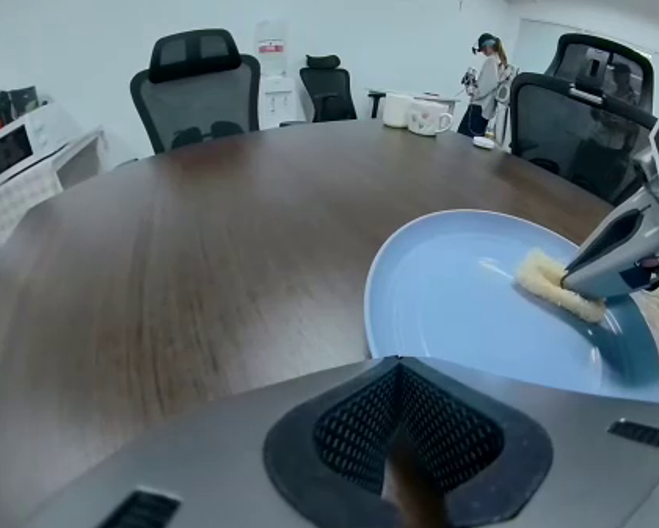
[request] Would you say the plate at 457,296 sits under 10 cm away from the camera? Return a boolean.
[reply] false
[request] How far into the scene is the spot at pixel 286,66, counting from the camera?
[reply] around 197.1 cm
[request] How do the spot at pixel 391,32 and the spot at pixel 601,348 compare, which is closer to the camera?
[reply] the spot at pixel 601,348
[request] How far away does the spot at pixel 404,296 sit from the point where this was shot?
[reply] around 17.8 cm
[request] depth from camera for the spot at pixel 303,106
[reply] around 223.5 cm
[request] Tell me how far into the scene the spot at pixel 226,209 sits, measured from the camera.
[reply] around 30.4 cm
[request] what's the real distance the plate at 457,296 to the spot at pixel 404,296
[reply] around 4.9 cm
